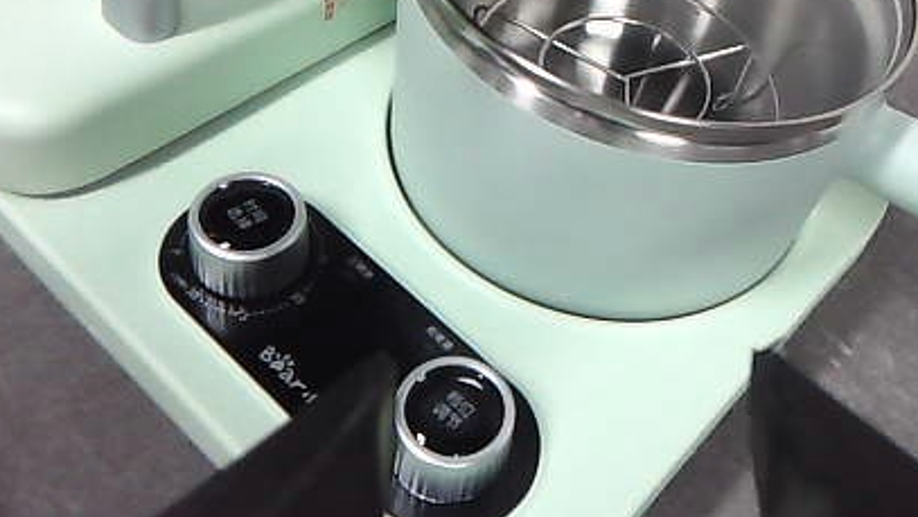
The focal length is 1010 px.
| the steamer at <598, 193> sideways distance from gripper | 0.007 m right |
| the steamer at <598, 193> z distance from camera | 0.278 m |
